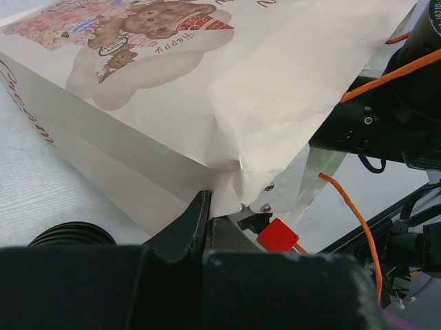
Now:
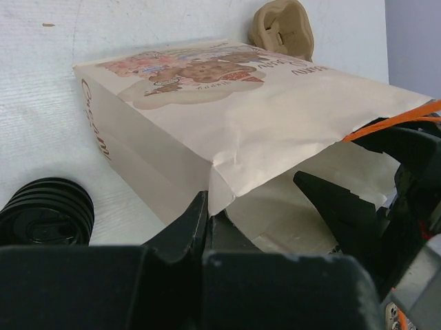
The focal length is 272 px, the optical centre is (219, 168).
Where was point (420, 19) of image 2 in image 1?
hidden
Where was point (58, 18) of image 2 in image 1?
hidden
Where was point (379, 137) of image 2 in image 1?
moved
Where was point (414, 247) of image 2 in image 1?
moved
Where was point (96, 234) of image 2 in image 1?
hidden
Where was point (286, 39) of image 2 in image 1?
hidden
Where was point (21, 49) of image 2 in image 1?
hidden
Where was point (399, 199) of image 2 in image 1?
moved
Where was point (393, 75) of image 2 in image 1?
hidden
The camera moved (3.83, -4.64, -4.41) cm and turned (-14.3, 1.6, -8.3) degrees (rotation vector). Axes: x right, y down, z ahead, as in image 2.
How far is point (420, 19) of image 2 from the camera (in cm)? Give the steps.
In image 1: hidden, so can't triangulate
Estimated depth ≈ 63.2 cm
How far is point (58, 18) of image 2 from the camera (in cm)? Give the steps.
In image 1: hidden, so can't triangulate
Estimated depth ≈ 31.8 cm
